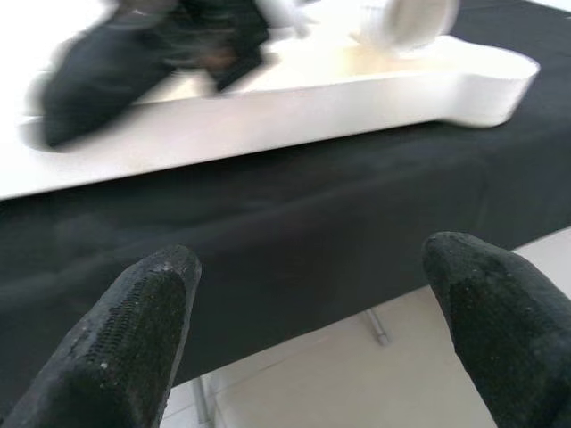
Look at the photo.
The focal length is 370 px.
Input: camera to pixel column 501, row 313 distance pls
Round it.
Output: 7 centimeters.
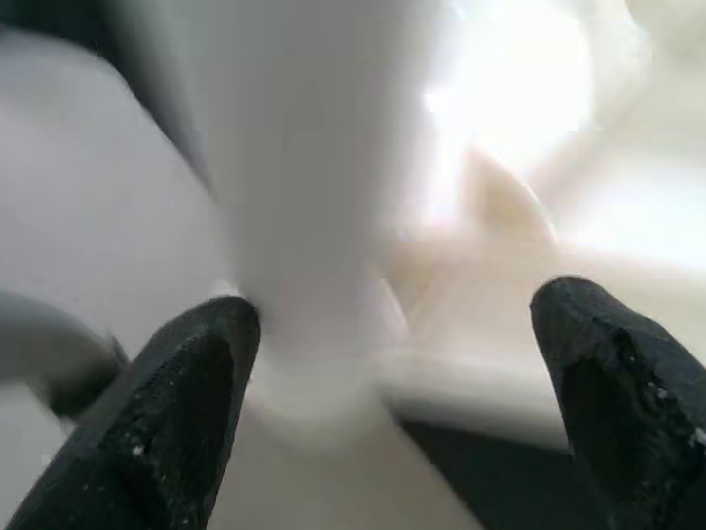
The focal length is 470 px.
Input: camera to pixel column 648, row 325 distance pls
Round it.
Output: 7 centimeters.
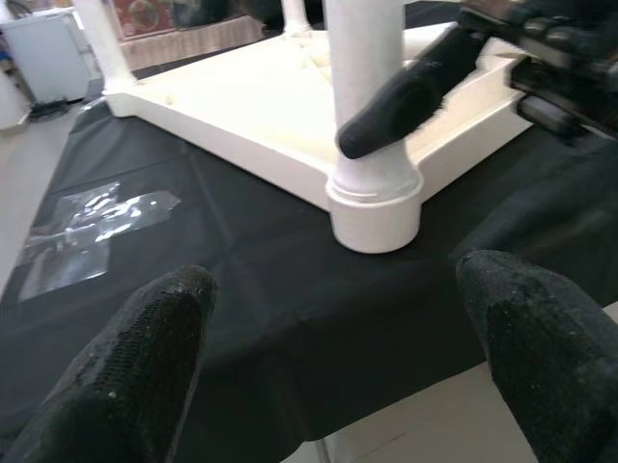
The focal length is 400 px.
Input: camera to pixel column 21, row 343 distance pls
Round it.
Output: 25 centimeters.
